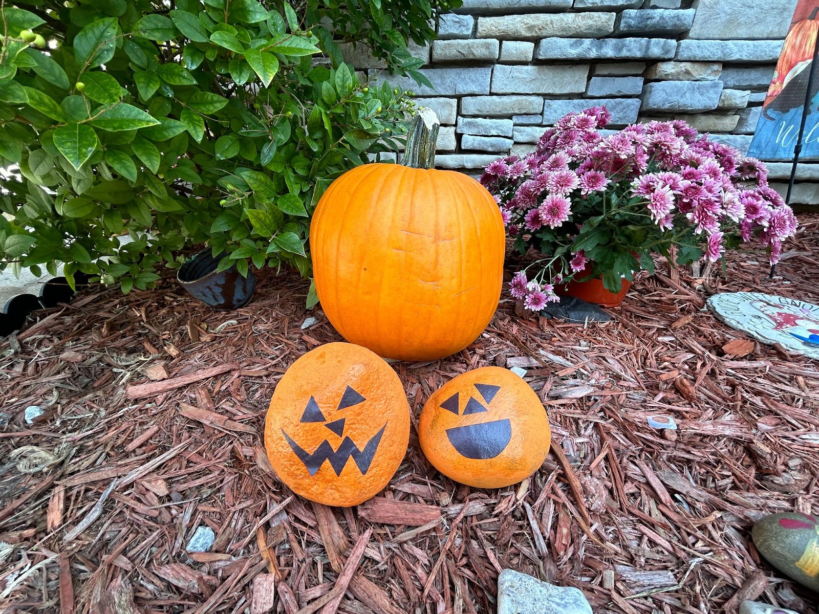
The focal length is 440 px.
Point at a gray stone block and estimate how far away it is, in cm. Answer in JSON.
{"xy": [605, 48], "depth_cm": 102.1}
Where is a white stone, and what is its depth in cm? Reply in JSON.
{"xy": [546, 25], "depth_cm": 100.5}
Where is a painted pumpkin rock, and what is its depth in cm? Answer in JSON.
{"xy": [338, 425], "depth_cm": 49.1}
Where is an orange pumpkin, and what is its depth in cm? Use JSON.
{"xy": [408, 254], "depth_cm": 60.0}
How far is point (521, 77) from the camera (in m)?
1.071
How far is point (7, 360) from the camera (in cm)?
71.3
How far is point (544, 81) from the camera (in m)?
1.082
